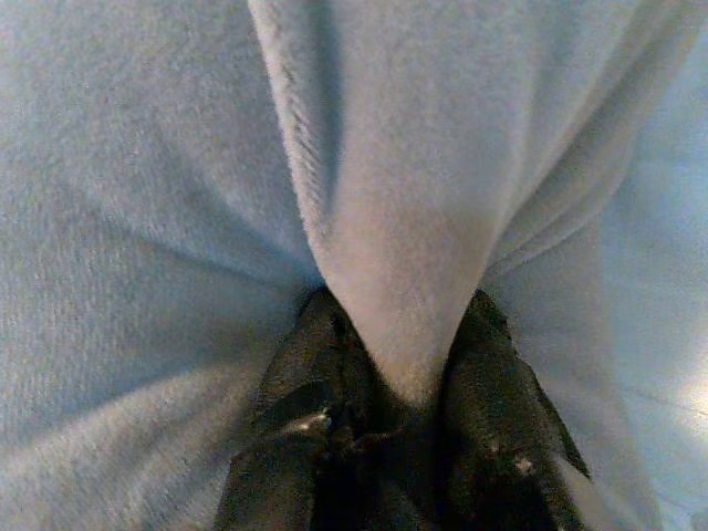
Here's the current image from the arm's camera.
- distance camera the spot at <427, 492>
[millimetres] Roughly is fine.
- 63 mm.
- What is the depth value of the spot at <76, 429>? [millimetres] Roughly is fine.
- 73 mm.
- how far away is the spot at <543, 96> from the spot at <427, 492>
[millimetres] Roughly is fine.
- 59 mm.
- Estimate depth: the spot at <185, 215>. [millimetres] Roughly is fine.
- 70 mm.
